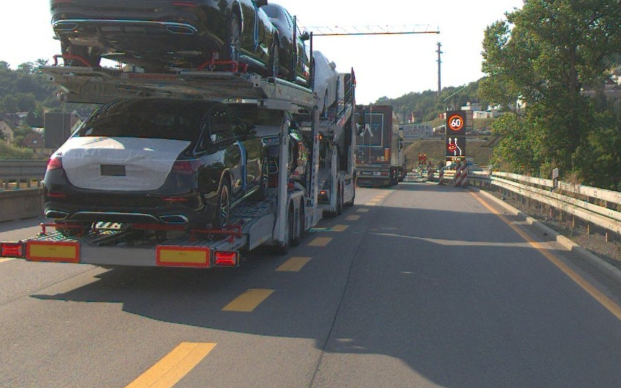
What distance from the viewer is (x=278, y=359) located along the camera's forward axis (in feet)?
23.5

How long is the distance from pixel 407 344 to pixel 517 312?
80.6 inches

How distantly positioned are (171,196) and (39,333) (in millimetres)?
2054

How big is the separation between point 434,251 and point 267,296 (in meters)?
5.63

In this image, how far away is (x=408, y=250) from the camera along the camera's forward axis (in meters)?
15.4

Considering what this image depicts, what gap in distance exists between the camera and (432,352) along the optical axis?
746 centimetres

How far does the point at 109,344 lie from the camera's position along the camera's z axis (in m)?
7.71

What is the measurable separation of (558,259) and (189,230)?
19.1ft

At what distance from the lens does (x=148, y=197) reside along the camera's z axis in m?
9.81

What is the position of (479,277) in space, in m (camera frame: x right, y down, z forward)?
(2.14, 1.02, 12.07)

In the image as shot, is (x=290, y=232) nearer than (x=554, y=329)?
No

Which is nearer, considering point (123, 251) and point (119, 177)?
point (119, 177)

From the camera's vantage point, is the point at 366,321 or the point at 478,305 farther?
the point at 478,305

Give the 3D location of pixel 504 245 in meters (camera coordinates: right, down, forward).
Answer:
(3.34, 0.85, 16.36)

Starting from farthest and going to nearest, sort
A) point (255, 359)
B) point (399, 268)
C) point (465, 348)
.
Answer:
point (399, 268) → point (465, 348) → point (255, 359)

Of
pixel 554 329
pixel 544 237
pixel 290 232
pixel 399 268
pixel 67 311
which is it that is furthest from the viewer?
pixel 544 237

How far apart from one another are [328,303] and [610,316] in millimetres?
2784

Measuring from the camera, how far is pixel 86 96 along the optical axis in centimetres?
1240

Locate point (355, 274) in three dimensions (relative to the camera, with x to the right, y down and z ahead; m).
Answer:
(0.58, 0.97, 12.19)

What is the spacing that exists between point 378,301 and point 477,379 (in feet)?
10.8

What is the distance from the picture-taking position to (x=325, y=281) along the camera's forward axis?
11.4 meters

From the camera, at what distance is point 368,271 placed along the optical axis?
1251 centimetres

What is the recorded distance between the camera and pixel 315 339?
26.0 feet
